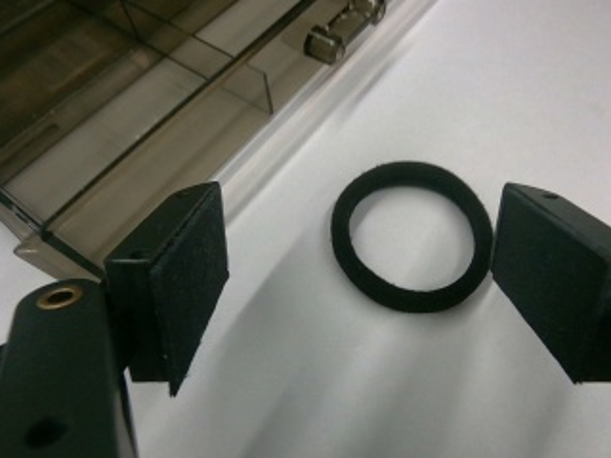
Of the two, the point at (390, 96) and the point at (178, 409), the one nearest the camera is the point at (178, 409).
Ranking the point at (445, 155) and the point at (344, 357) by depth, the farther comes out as the point at (445, 155).
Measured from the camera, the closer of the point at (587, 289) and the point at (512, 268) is the point at (587, 289).
